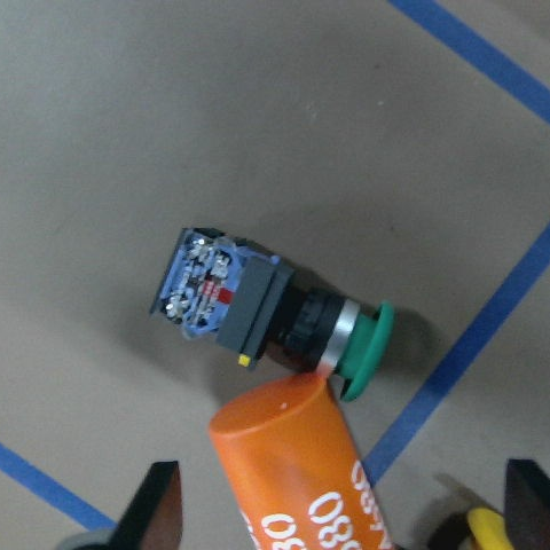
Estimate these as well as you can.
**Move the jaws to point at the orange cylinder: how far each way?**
Getting the TCP in line with the orange cylinder takes 19mm to the left and 5mm up.

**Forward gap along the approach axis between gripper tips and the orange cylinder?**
Looking down the gripper's axis, the fingertips are behind the orange cylinder by 9mm.

